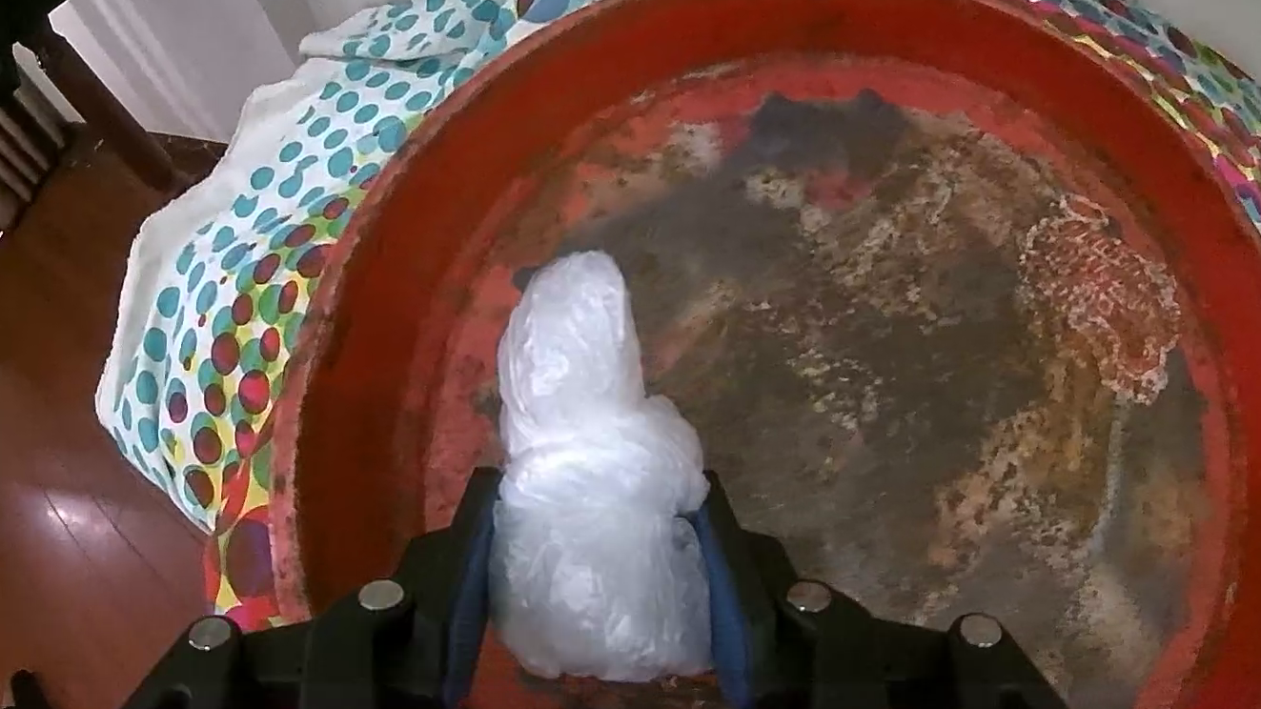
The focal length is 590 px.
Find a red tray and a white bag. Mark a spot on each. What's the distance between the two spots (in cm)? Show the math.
Red tray: pixel (973, 337), depth ≈ 14.6 cm
White bag: pixel (598, 578), depth ≈ 8.9 cm
Difference in the image plane ≈ 11.7 cm
Depth difference = 14.6 − 8.9 = 5.7 cm
Distance = √(difference in the image plane² + depth difference²) = √(11.7² + 5.7²) = 13.0 cm
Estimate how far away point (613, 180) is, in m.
0.188
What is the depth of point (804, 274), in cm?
16.3
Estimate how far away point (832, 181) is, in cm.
17.7
